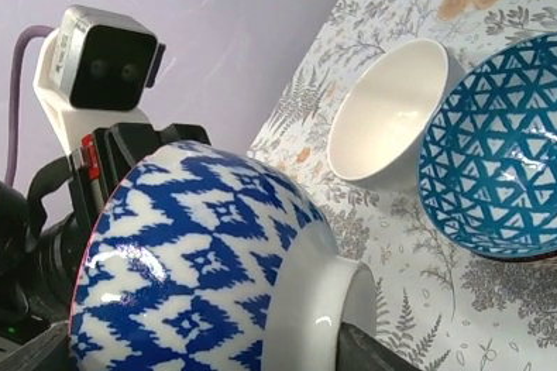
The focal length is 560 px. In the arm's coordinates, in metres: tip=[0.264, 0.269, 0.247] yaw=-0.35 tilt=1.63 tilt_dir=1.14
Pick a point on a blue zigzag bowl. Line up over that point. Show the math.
Blue zigzag bowl: pixel (213, 287)
Where the gripper would land: (206, 335)
Offset right in the image ≈ 0.021 m
Offset up in the image ≈ -0.005 m, after correcting for the viewing angle (in raw pixels, the point is above the landing spot)
Image right, in the arm's axes = (cos(yaw), sin(yaw)) = (cos(-0.35), sin(-0.35)) = (0.939, -0.343)
Image up, in the arm's axes = (-sin(yaw), cos(yaw)) = (0.343, 0.939)
Move = offset right · image right + offset up · image up = 0.021 · (0.939, -0.343) + (-0.005) · (0.343, 0.939) = (0.018, -0.012) m
Goal = tip + move = (0.264, 0.269) + (0.018, -0.012) = (0.282, 0.257) m
Distance to move = √(0.018² + (-0.012)²) = 0.022 m
Lined up to begin with (within 0.02 m)? 0.022 ≥ 0.02, so no
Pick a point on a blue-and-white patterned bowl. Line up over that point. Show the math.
Blue-and-white patterned bowl: pixel (542, 148)
Where the gripper would land: (206, 335)
Offset right in the image ≈ 0.064 m
Offset up in the image ≈ 0.177 m
Image right, in the arm's axes = (cos(yaw), sin(yaw)) = (cos(-0.35), sin(-0.35)) = (0.939, -0.343)
Image up, in the arm's axes = (-sin(yaw), cos(yaw)) = (0.343, 0.939)
Move = offset right · image right + offset up · image up = 0.064 · (0.939, -0.343) + 0.177 · (0.343, 0.939) = (0.121, 0.144) m
Goal = tip + move = (0.264, 0.269) + (0.121, 0.144) = (0.385, 0.413) m
Distance to move = √(0.121² + 0.144²) = 0.188 m
Lined up to begin with (within 0.02 m)? 0.188 ≥ 0.02, so no
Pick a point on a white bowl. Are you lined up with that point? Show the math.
White bowl: pixel (385, 113)
Where the gripper would land: (206, 335)
Offset right in the image ≈ -0.009 m, after correcting for the viewing angle (in raw pixels, the point is right of the landing spot)
Offset up in the image ≈ 0.323 m
Image right, in the arm's axes = (cos(yaw), sin(yaw)) = (cos(-0.35), sin(-0.35)) = (0.939, -0.343)
Image up, in the arm's axes = (-sin(yaw), cos(yaw)) = (0.343, 0.939)
Move = offset right · image right + offset up · image up = -0.009 · (0.939, -0.343) + 0.323 · (0.343, 0.939) = (0.102, 0.306) m
Goal = tip + move = (0.264, 0.269) + (0.102, 0.306) = (0.366, 0.575) m
Distance to move = √(0.102² + 0.306²) = 0.323 m
Lined up (within 0.02 m)? 0.323 ≥ 0.02, so no
